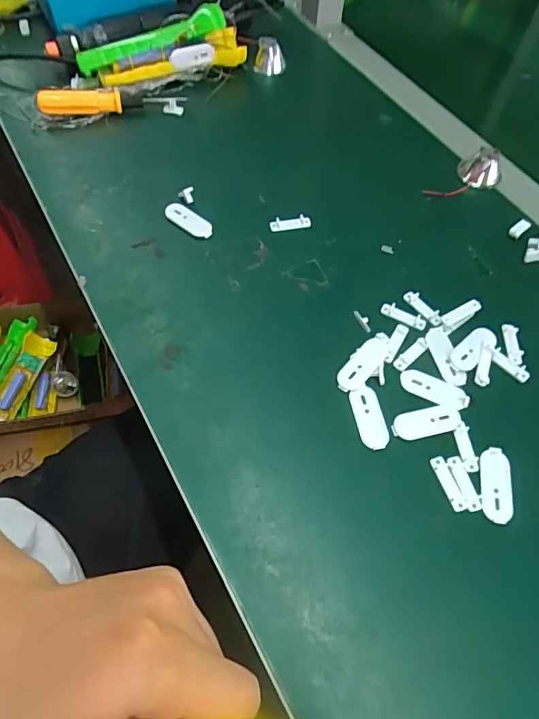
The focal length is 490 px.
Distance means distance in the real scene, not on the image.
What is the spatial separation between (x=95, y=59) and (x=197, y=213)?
23.0 cm

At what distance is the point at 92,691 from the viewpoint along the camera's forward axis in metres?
0.157

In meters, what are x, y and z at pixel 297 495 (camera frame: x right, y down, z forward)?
(0.018, 0.089, 0.323)

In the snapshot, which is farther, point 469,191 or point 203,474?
point 469,191

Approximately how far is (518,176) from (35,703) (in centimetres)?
55.1

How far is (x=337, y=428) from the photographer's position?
0.349m

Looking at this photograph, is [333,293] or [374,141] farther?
[374,141]

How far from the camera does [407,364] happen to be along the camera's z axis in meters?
0.376

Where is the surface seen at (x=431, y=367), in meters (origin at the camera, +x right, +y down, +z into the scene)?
(0.125, 0.006, 0.377)

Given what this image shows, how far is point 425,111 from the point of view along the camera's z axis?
0.687 metres

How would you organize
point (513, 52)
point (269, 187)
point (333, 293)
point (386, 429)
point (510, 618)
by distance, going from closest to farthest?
point (510, 618) < point (386, 429) < point (333, 293) < point (269, 187) < point (513, 52)

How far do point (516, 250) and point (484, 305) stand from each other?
8.7cm

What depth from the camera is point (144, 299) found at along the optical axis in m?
0.399

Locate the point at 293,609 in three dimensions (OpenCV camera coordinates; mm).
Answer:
(14, 146, 288)

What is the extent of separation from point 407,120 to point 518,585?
46.9cm

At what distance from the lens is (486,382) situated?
1.214 ft

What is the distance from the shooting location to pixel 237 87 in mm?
570

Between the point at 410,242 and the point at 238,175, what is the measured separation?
17.7 cm

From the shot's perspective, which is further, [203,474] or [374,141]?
[374,141]

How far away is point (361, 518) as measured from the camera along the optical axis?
0.319 metres

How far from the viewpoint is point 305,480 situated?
328mm

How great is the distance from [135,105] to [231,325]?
0.308m

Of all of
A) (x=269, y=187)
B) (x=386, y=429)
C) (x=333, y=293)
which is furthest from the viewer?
(x=269, y=187)
